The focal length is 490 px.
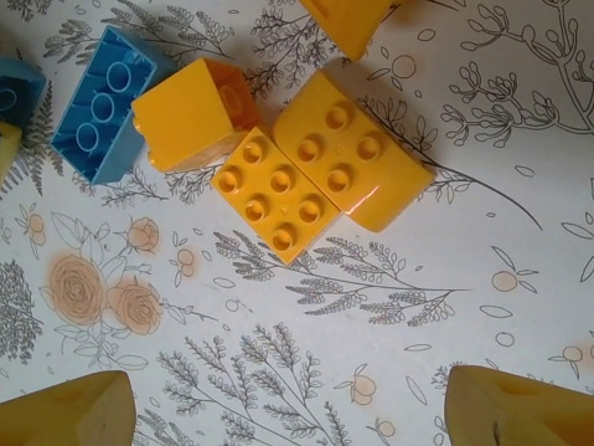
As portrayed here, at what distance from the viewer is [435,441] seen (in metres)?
0.204

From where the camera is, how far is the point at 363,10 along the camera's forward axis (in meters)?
0.142

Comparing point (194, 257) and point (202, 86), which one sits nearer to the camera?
point (202, 86)

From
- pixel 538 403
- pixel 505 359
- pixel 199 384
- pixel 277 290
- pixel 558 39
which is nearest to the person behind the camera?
pixel 538 403

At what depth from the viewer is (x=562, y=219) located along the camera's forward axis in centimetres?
17.5

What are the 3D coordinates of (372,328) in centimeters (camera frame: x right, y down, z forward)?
(3.2, 4.4, 20.6)

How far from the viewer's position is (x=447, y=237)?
19.0cm

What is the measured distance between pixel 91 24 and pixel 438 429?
0.244m

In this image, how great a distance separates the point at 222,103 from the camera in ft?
0.589

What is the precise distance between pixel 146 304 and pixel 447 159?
161mm

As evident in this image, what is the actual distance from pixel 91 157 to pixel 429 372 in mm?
178

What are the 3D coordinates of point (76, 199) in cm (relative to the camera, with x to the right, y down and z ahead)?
(-11.7, -1.2, 25.2)

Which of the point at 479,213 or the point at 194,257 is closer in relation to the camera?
the point at 479,213

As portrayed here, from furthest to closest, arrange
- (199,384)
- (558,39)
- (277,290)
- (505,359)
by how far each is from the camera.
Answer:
(199,384), (277,290), (505,359), (558,39)

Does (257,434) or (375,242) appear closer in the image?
(375,242)

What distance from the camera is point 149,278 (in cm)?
24.3

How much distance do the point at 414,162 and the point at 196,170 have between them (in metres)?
0.102

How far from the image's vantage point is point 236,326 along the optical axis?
22.9 cm

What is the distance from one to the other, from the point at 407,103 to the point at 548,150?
53 mm

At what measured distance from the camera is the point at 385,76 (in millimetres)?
188

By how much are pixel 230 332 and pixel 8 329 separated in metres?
0.152

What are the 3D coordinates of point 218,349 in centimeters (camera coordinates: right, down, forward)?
(-3.8, 6.1, 23.5)

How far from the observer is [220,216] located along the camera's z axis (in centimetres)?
22.3
